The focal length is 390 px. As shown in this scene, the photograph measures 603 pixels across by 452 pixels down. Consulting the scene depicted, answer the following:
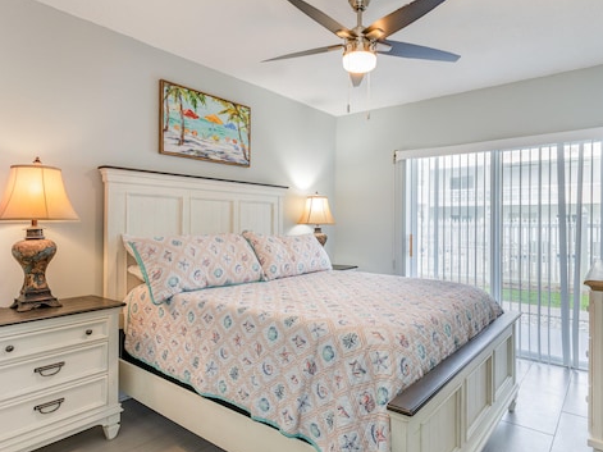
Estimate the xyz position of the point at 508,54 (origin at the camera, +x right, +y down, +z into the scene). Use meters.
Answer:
(1.64, -1.35, 2.91)

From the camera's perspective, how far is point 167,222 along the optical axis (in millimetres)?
3048

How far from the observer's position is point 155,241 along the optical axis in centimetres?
255

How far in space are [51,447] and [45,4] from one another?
2650 millimetres

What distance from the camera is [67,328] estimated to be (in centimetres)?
220

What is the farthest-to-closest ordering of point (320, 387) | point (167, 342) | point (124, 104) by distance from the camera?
point (124, 104), point (167, 342), point (320, 387)

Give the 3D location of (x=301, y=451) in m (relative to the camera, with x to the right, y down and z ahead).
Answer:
(0.01, 0.92, 1.61)

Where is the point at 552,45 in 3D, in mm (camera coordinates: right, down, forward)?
(1886, -1355, 2749)

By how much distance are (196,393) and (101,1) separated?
2390 millimetres

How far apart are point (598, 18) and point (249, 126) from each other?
2815mm

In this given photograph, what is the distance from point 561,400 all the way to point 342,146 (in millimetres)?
3342

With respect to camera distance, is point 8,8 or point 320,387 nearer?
point 320,387

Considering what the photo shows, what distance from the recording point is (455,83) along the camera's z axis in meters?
3.57

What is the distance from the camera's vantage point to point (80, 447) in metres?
2.30

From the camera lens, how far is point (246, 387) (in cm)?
182

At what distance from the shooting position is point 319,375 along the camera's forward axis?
1.55 m

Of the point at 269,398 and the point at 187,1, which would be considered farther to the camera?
the point at 187,1

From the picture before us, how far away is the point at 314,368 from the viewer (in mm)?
1578

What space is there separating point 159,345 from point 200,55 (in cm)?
223

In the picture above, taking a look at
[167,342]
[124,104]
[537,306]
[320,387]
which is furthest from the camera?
[537,306]

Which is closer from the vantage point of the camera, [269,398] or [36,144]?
[269,398]

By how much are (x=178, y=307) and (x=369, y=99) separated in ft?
9.71

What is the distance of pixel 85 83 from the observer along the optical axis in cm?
270
